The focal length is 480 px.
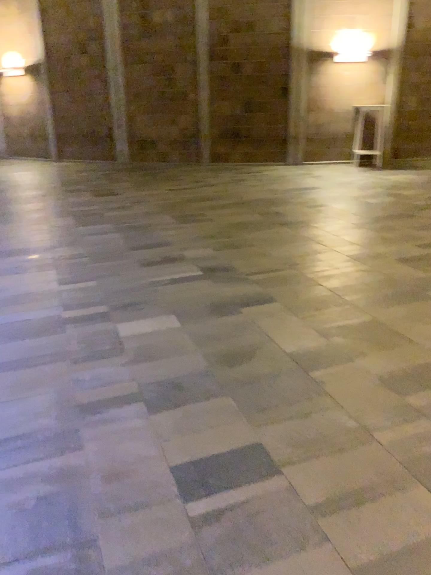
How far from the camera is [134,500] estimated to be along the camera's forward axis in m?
1.72

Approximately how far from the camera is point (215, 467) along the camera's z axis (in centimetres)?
188

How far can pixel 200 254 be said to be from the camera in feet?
14.6

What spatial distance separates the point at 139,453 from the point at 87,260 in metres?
2.65

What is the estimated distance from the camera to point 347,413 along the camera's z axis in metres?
2.18

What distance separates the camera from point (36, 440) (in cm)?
205

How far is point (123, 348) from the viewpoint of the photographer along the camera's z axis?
280 centimetres

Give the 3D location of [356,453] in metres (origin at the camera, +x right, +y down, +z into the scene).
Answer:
(0.58, 0.70, 1.94)

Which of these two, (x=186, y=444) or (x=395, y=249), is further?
(x=395, y=249)

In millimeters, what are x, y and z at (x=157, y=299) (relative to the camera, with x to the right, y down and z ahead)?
(-420, 128, 3490)

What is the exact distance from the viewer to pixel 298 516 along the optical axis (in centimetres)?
164

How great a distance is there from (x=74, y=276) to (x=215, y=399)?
2.10 m

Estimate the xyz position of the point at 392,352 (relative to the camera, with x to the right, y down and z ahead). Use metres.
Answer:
(1.01, 0.41, 2.71)

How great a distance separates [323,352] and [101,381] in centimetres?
123

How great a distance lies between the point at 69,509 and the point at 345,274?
2.85m

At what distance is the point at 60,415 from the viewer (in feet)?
7.22

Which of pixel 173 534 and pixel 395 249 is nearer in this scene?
pixel 173 534

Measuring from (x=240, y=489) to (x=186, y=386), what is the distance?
737mm

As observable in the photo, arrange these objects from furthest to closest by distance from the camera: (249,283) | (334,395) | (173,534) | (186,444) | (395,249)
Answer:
(395,249) → (249,283) → (334,395) → (186,444) → (173,534)

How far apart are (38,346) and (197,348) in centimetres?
95

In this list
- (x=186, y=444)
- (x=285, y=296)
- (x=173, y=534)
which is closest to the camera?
(x=173, y=534)

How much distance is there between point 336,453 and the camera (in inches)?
76.3
